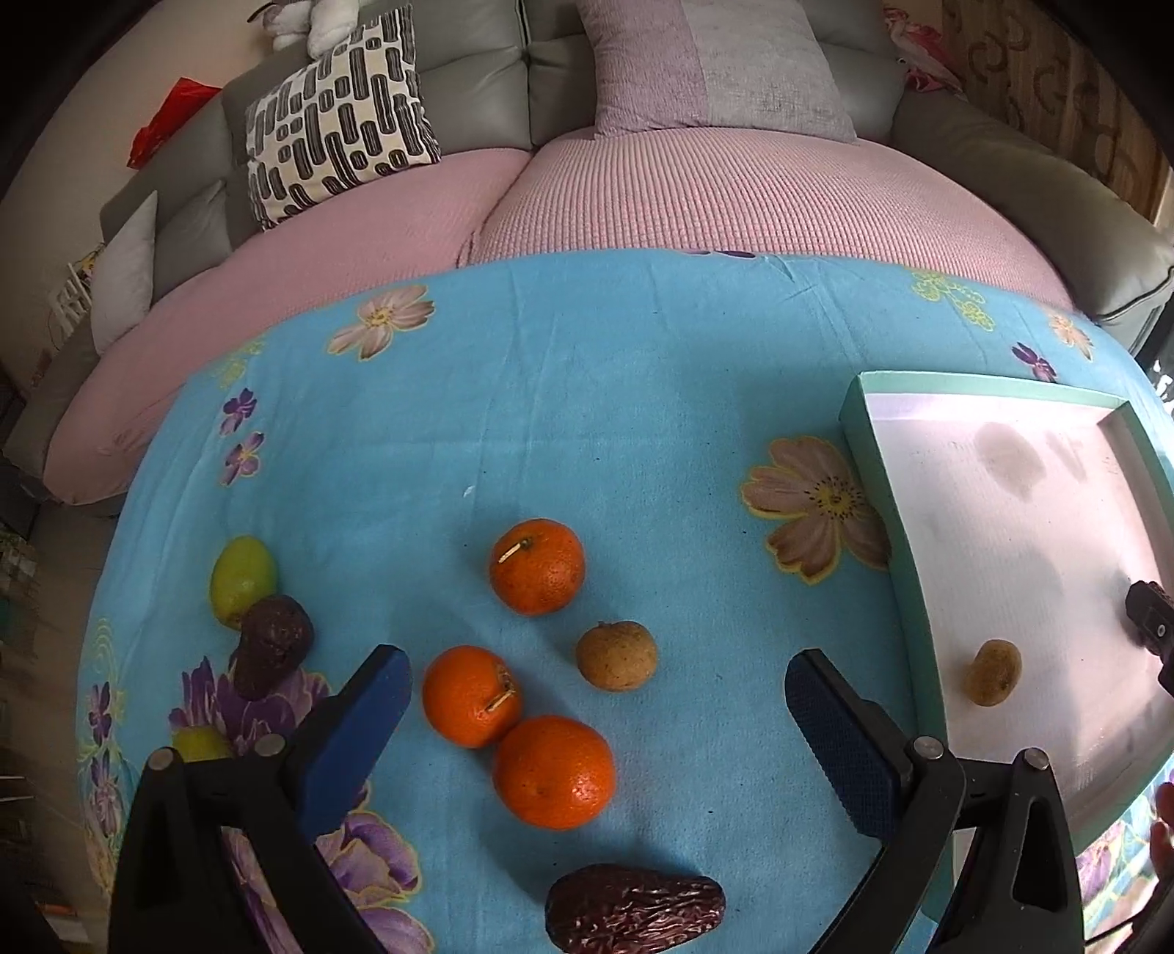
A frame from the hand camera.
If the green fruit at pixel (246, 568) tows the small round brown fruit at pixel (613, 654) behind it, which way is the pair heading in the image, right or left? left
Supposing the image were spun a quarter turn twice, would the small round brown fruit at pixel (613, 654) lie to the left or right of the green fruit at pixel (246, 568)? left
